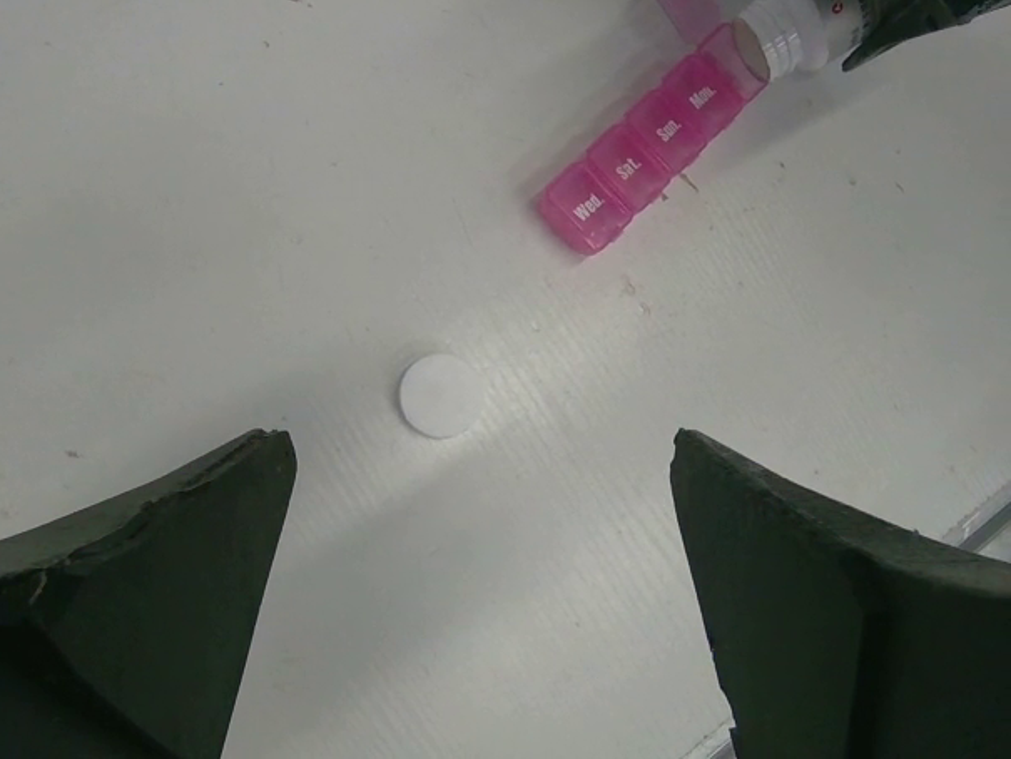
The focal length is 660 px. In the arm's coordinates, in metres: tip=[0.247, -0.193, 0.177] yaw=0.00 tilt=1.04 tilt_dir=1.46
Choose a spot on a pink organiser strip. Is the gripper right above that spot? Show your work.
Pink organiser strip: at (597, 198)
Where the gripper would land: (420, 454)
Gap right in the picture ≈ 0.079 m
Gap up in the picture ≈ 0.120 m
Picture right, in the arm's axes = (cos(yaw), sin(yaw)) = (cos(0.00), sin(0.00)) = (1.000, 0.000)
Picture up, in the arm's axes = (-sin(yaw), cos(yaw)) = (0.000, 1.000)
Move = gap right × picture right + gap up × picture up = 0.079 × (1.000, 0.000) + 0.120 × (0.000, 1.000) = (0.079, 0.120) m
Target = tip + move = (0.247, -0.193) + (0.079, 0.120) = (0.326, -0.073) m
Distance to move = √(0.079² + 0.120²) = 0.144 m
Lined up (within 0.02 m)? 0.144 ≥ 0.02, so no
